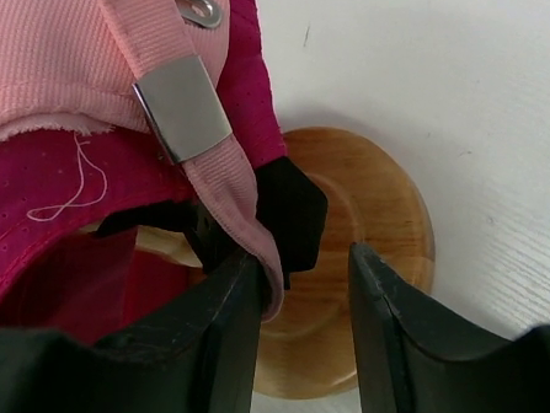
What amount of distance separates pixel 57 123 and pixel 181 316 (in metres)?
0.059

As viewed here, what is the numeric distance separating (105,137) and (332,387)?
0.180 metres

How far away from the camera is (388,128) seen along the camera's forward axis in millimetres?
283

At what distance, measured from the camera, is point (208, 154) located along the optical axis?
0.121 metres

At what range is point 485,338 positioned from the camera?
7.6 cm

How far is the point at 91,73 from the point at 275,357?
191 mm

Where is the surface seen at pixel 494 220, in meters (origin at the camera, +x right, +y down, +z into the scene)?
(0.110, 0.007, 0.237)

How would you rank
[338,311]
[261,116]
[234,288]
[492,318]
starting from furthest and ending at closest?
[338,311] → [492,318] → [261,116] → [234,288]

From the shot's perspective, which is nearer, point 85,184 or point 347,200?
point 85,184

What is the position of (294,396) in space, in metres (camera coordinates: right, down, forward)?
(0.011, 0.098, 0.255)

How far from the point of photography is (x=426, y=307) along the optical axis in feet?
0.295

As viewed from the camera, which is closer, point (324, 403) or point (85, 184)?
point (85, 184)

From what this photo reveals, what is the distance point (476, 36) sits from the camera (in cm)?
26.5

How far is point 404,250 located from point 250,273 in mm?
138

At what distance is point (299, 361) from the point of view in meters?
0.259

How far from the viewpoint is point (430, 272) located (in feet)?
0.784

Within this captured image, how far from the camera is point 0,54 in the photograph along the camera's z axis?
0.365 feet

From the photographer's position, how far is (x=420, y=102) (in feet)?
0.902

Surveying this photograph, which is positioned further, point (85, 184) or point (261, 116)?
point (261, 116)

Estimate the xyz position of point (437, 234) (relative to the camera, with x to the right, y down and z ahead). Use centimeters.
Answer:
(8.6, 1.5, 25.2)

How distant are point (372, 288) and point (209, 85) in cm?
6.2

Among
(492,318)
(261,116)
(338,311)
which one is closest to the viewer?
(261,116)

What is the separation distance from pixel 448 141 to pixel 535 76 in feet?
0.182
